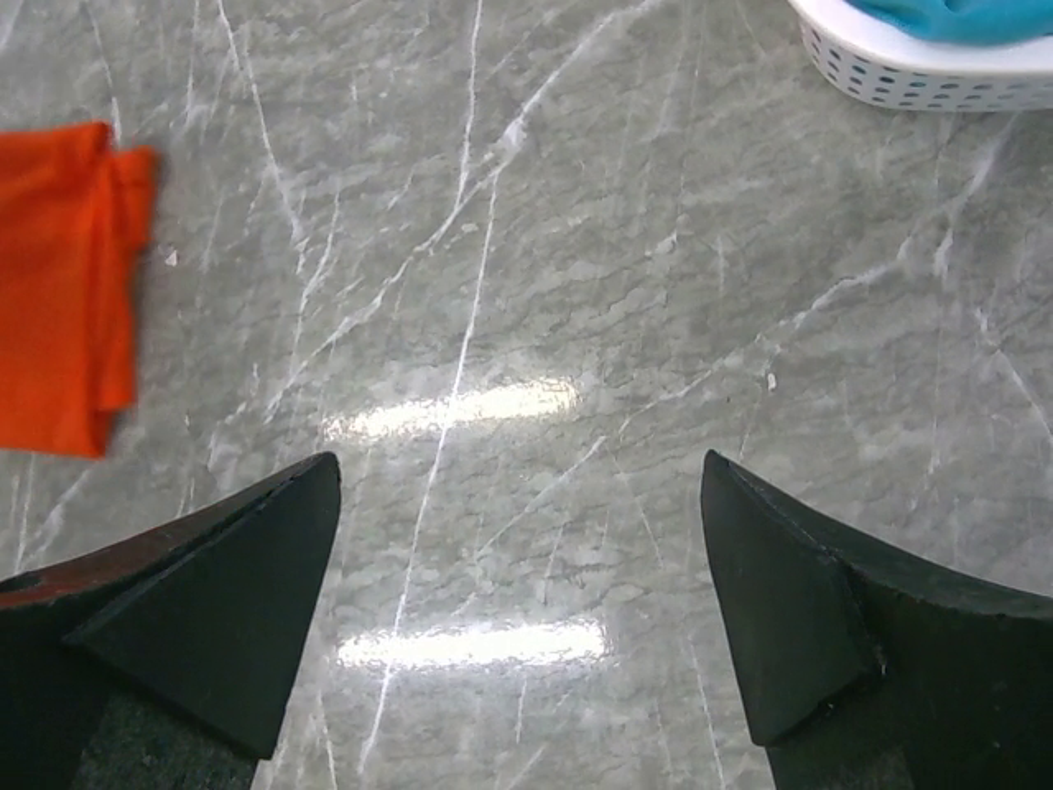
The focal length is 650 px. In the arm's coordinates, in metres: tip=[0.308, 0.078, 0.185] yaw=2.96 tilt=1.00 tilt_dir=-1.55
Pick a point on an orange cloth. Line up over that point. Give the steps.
Orange cloth: at (74, 196)
Going straight down, the gripper lands at: (640, 462)
Error right in the picture ≈ -0.359 m
Error up in the picture ≈ 0.167 m
Picture right, in the arm's axes = (cos(yaw), sin(yaw)) = (cos(2.96), sin(2.96)) = (-0.984, 0.181)
Picture up, in the arm's axes = (-sin(yaw), cos(yaw)) = (-0.181, -0.984)
Move = error right · picture right + error up · picture up = -0.359 · (-0.984, 0.181) + 0.167 · (-0.181, -0.984) = (0.323, -0.229) m
Target = tip + move = (0.308, 0.078) + (0.323, -0.229) = (0.631, -0.151) m
Length of the move = √(0.323² + (-0.229)²) = 0.396 m
Lined up to begin with (within 0.02 m)? 0.396 ≥ 0.02, so no
